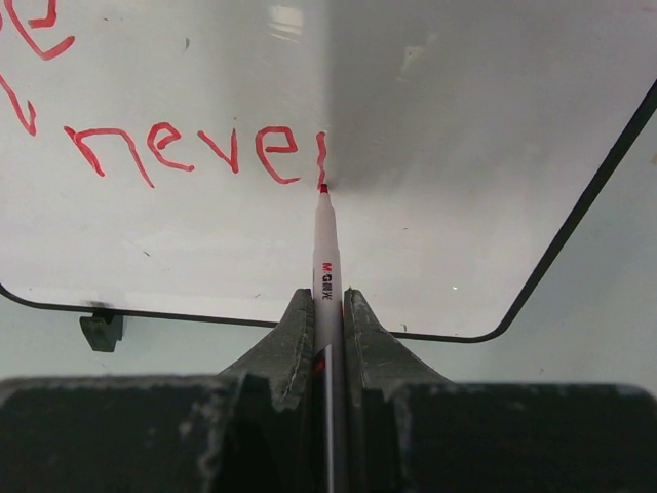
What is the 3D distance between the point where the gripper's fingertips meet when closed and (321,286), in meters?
0.015

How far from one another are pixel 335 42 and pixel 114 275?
0.585ft

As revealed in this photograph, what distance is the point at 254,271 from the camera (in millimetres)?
234

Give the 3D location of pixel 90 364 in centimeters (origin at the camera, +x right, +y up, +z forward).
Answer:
(-15.8, -7.8, 29.3)

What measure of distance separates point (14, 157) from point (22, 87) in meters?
0.038

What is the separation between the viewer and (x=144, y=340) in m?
0.293

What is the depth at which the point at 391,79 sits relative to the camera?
0.150m

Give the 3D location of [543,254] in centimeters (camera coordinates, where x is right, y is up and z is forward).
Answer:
(10.2, -0.4, 20.7)

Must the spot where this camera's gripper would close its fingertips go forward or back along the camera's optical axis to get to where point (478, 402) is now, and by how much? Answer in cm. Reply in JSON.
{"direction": "back", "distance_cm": 11.6}

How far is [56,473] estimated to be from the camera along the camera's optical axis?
3.0cm

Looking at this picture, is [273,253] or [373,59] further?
[273,253]

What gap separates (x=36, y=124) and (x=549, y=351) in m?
0.318

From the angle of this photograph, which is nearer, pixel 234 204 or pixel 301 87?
pixel 301 87

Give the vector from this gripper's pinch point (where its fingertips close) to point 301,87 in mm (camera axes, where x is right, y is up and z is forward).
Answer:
(-11, 73, 5)

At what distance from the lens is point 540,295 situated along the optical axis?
0.297 metres

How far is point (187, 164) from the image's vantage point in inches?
7.25

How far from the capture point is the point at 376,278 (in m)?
0.233

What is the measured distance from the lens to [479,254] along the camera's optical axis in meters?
0.212

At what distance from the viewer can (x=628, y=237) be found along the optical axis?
29.6cm

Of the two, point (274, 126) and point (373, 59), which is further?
point (274, 126)

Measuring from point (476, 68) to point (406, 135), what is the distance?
34 mm

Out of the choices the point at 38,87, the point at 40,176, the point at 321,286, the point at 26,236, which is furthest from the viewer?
the point at 26,236

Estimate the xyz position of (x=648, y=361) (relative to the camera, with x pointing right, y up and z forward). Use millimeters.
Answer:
(222, -79, 300)

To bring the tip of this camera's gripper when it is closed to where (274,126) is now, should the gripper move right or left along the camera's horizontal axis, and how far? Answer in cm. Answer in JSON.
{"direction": "left", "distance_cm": 2.2}

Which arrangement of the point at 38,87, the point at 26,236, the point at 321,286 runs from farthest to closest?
the point at 26,236, the point at 38,87, the point at 321,286

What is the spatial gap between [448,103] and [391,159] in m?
0.031
